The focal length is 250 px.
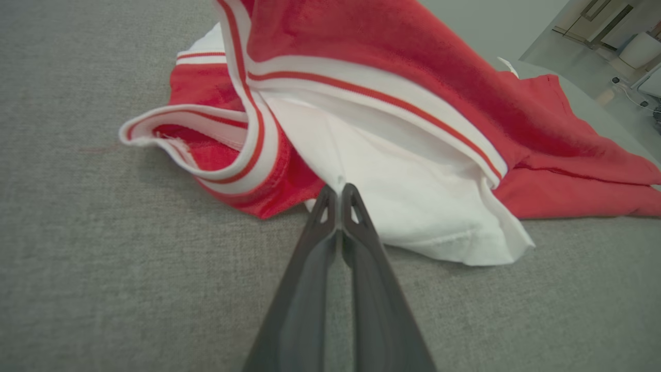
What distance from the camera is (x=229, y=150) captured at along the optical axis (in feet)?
0.377

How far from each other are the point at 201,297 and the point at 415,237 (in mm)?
88

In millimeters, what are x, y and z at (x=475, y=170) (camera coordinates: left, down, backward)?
(-80, -4, -138)

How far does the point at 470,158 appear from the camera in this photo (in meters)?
0.134

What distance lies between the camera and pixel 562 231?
0.540ft

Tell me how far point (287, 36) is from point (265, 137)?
4.3 cm

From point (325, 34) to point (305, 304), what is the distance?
0.099m

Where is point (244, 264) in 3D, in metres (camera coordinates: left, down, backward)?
(0.033, 0.034, -0.096)

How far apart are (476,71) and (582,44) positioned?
3952mm

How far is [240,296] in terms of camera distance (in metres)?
0.091

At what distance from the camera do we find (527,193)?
0.531 ft

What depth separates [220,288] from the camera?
90 millimetres

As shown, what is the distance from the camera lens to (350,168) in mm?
111

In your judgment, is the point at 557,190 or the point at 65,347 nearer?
the point at 65,347

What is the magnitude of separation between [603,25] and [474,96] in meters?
3.977

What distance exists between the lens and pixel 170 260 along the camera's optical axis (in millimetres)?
89

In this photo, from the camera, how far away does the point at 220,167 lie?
107 millimetres

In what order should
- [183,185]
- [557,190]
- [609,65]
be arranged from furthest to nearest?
[609,65] > [557,190] > [183,185]

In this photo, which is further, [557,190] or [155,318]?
[557,190]

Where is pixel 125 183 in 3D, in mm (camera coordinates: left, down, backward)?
(82, 2, -98)

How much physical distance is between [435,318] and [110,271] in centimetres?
12.8

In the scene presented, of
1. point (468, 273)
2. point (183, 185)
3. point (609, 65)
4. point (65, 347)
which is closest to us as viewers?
point (65, 347)

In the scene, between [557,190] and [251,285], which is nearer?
[251,285]
